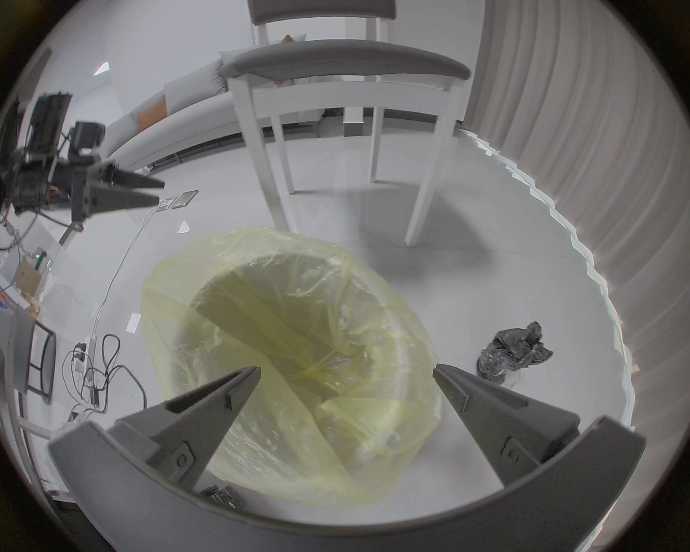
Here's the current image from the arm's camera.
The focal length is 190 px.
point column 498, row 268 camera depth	0.479 metres
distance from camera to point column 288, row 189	0.669 metres
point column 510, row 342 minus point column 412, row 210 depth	-0.386 metres
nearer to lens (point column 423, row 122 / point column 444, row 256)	Point column 444, row 256
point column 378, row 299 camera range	0.168 metres
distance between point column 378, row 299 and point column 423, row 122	2.243 metres
